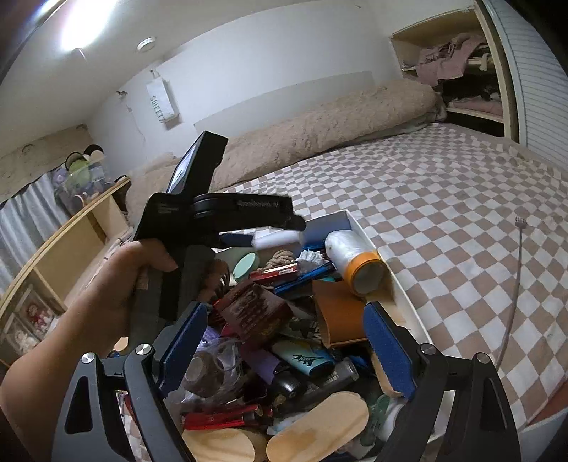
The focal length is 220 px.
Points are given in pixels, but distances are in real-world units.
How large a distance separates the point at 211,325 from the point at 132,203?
119.0 cm

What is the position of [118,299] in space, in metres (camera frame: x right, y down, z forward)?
(-0.127, 0.041, 0.127)

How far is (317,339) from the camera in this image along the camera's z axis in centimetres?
19.0

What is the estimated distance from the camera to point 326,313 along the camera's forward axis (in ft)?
0.578

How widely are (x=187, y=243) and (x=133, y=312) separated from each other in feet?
0.238

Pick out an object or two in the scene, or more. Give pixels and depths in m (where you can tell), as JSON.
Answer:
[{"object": "back scratcher", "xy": [516, 284]}, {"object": "wooden insoles", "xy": [320, 423], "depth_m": 0.117}, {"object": "lighter", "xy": [305, 359], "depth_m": 0.160}]

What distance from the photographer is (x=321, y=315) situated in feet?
0.622

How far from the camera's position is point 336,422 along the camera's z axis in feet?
0.375

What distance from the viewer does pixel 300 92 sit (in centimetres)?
106.2

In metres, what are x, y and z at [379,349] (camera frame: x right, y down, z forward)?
(0.044, 0.050, 0.089)

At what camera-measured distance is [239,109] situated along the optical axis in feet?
3.606

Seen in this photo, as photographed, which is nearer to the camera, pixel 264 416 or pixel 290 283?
pixel 264 416

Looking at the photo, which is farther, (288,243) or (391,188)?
(391,188)

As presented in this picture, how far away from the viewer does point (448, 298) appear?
236 mm

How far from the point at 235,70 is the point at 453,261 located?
137.2 centimetres

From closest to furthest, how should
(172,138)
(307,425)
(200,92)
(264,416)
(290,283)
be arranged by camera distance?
(307,425), (264,416), (290,283), (200,92), (172,138)

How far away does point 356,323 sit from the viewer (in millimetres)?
165

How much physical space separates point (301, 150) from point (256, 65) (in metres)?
0.662
